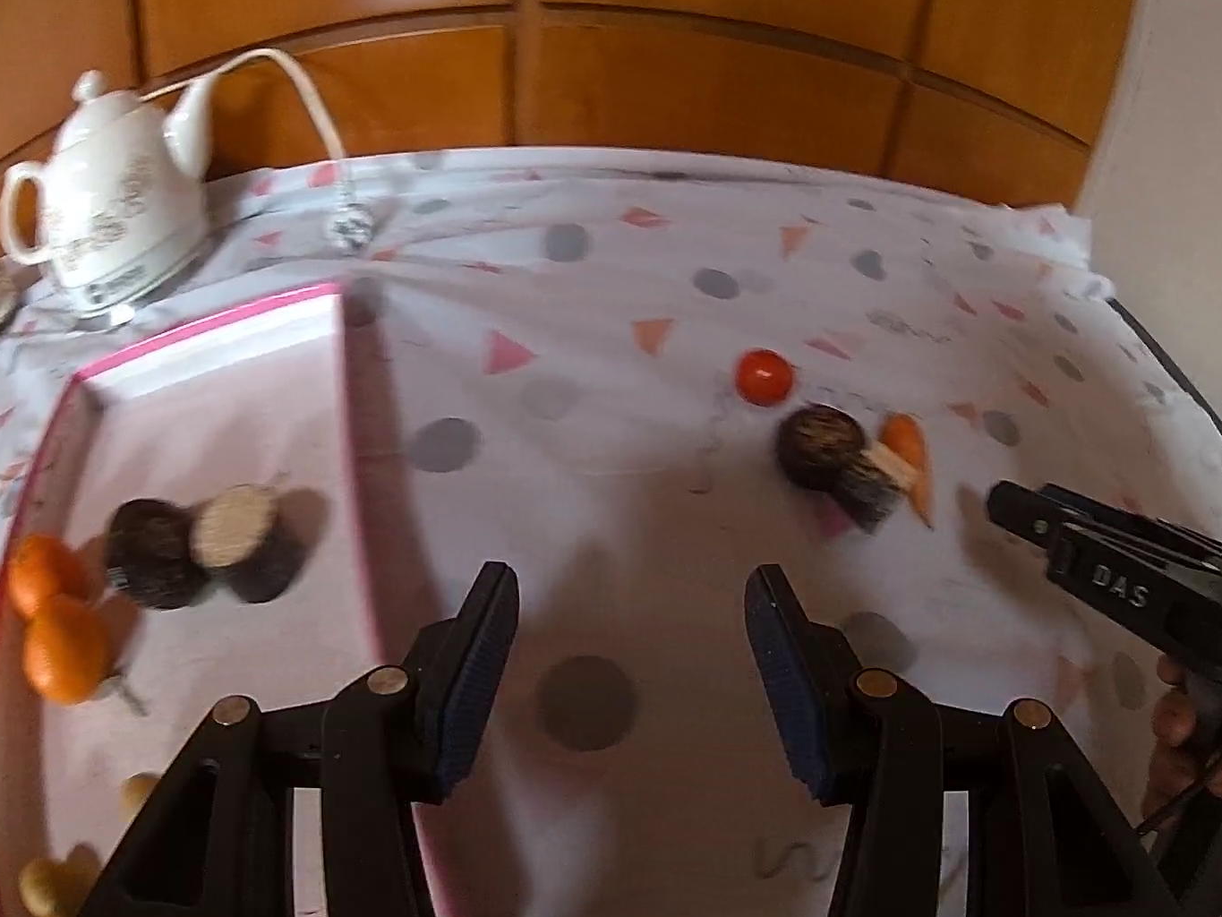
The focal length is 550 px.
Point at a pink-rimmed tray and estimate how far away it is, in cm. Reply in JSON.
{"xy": [233, 397], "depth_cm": 22.5}
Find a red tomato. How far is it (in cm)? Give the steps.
Location: (760, 376)
Opposite edges: (764, 349), (764, 406)
Size in pixels = 406 − 349 = 57 px
Real size ≈ 2.7 cm
Distance from the camera = focal length × real size ÷ size in pixels = 550 × 2.7 ÷ 57 = 26.1 cm
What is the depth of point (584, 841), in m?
0.122
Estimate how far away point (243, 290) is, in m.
0.273
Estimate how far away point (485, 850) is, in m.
0.116
